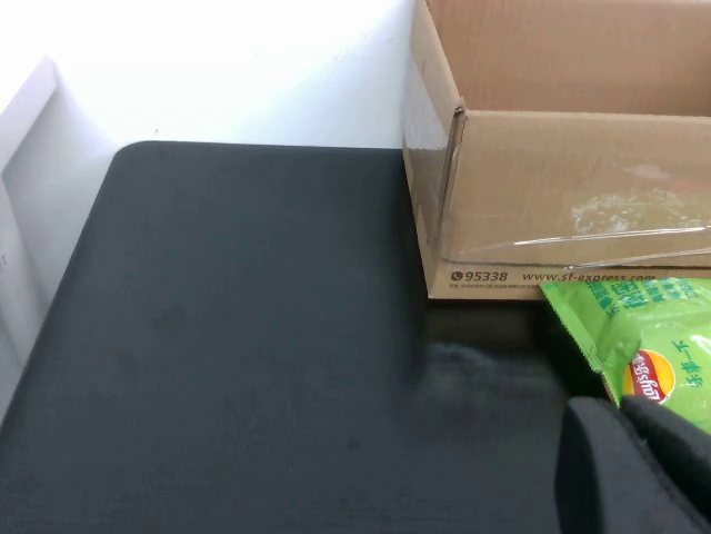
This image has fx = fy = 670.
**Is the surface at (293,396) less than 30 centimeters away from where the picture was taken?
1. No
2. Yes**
1

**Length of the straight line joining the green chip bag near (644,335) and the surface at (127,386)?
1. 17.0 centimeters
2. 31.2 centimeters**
2

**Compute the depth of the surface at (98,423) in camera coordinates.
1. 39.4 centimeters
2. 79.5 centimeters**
1

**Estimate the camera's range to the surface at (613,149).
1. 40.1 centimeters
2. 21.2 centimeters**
1

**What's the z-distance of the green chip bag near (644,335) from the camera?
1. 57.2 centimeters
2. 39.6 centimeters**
2

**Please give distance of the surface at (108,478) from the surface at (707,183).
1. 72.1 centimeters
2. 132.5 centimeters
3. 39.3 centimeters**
3

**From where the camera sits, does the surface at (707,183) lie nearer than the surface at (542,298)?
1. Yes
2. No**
1

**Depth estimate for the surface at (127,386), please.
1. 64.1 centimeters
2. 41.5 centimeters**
2

